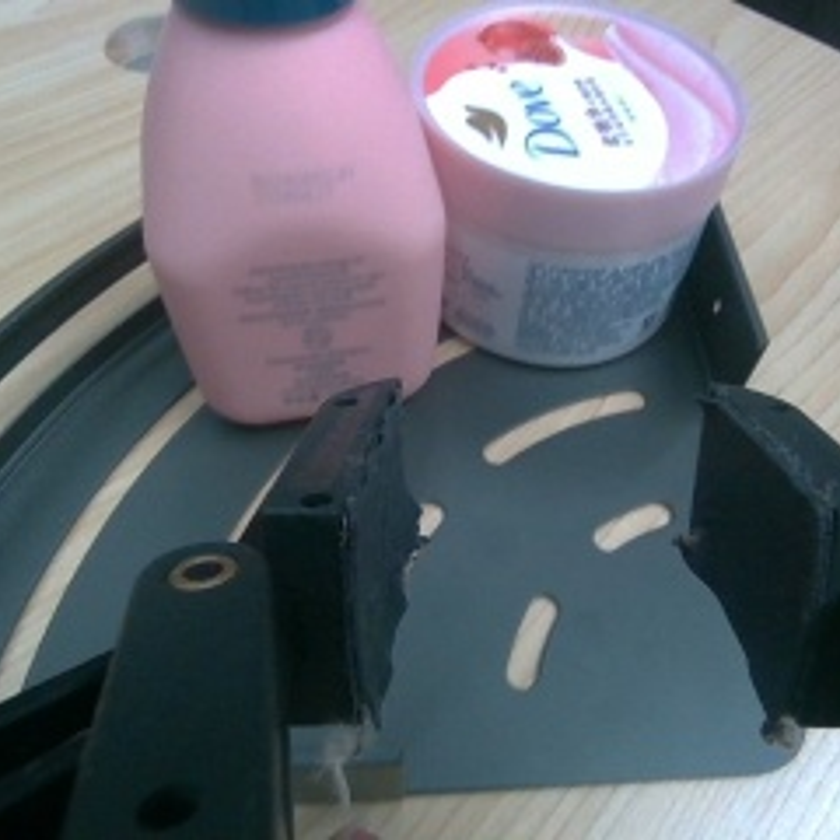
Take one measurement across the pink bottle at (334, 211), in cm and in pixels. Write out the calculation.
Real size ≈ 6.6 cm
Edge pixels: (145, 211), (442, 211)
Size in pixels = 442 − 145 = 297 px
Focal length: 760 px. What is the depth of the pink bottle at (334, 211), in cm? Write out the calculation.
Distance = focal length × real size / size in pixels = 760 × 6.6 / 297 = 16.9 cm
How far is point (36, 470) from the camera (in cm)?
20.8
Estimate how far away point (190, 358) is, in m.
0.20
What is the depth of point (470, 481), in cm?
21.9
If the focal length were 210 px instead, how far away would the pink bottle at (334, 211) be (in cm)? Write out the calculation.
Distance = focal length × real size / size in pixels = 210 × 6.6 / 297 = 4.7 cm
